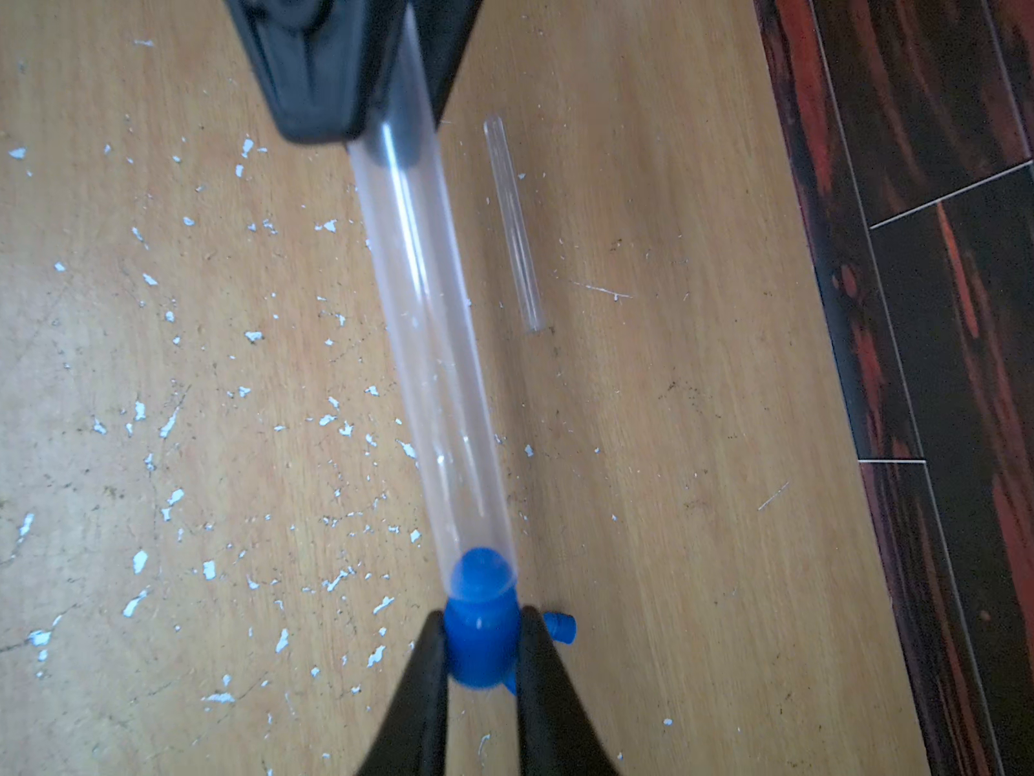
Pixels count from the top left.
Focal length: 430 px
Operator: What does the stubby blue stopper measure across?
Robot: ~1.5 cm.
Operator: So how far away from us is the stubby blue stopper in this picture?
Robot: ~8.5 cm.
